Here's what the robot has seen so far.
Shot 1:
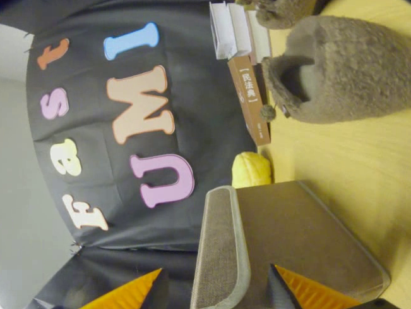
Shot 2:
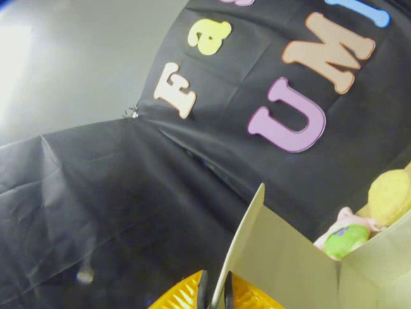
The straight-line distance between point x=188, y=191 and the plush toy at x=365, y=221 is 69 centimetres.
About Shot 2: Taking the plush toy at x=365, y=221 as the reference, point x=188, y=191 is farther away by 45 centimetres.
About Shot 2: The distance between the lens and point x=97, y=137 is 96 centimetres.
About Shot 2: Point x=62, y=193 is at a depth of 59 centimetres.
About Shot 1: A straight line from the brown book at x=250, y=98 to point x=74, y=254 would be 153 centimetres long.
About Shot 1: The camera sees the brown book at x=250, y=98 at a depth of 51 centimetres.
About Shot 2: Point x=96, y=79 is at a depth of 115 centimetres.
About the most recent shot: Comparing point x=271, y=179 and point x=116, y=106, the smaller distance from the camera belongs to point x=271, y=179.
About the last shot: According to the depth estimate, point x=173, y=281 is 47 centimetres from the camera.
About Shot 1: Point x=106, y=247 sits 120 centimetres from the camera.
